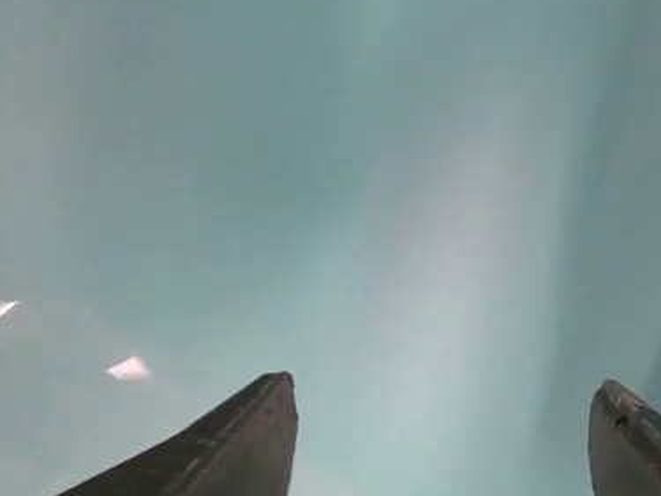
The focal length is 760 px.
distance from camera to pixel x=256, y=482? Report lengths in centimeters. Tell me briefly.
Estimated at 12cm.
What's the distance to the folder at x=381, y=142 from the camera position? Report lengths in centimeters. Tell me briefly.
It's roughly 22cm from the lens.
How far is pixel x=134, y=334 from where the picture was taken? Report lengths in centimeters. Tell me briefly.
23cm from the camera.
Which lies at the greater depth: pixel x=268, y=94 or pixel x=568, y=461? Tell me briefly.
Pixel x=568, y=461 lies farther out.
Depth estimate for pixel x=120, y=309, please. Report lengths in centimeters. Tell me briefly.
Maybe 22cm.
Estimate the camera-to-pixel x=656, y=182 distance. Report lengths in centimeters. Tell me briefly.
Around 24cm.
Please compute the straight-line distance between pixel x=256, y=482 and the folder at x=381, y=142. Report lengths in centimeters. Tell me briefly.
About 13cm, straight-line.
